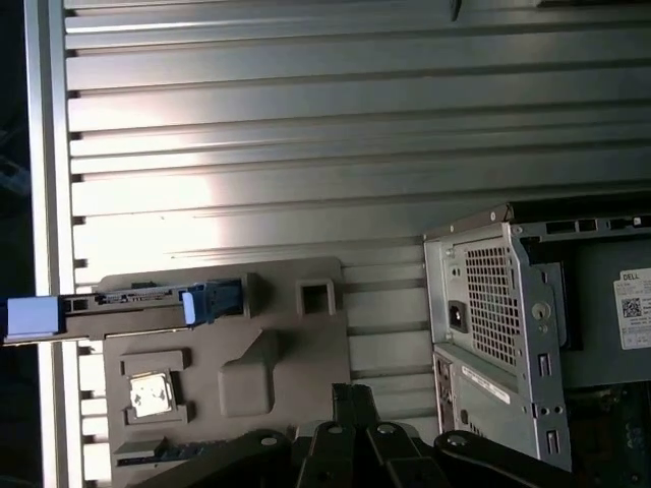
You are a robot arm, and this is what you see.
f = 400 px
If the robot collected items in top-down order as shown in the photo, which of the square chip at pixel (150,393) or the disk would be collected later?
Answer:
The square chip
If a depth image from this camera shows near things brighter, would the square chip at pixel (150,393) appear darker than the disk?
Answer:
Yes
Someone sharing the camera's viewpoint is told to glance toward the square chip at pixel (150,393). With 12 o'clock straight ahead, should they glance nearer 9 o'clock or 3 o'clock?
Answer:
9 o'clock
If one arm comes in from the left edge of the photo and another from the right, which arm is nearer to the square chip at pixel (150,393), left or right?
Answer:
Left
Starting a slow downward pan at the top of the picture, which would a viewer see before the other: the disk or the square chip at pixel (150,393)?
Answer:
The disk
